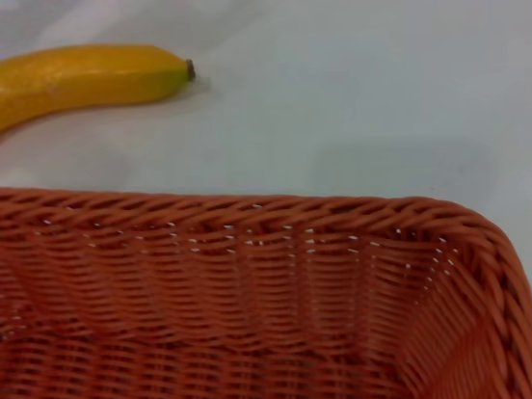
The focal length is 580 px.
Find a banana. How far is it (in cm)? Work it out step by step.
Position in the image: (77, 77)
Edge pixels: (86, 46), (98, 105)
Size in pixels = √((98 - 86)² + (105 - 46)²) = 60 px
True size ≈ 3.7 cm
Distance from the camera = focal length × true size / size in pixels = 580 × 3.7 / 60 = 35.8 cm
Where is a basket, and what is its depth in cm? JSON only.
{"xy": [290, 206], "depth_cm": 22.8}
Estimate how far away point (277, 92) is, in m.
0.390
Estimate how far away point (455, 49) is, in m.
0.395
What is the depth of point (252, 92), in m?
0.392
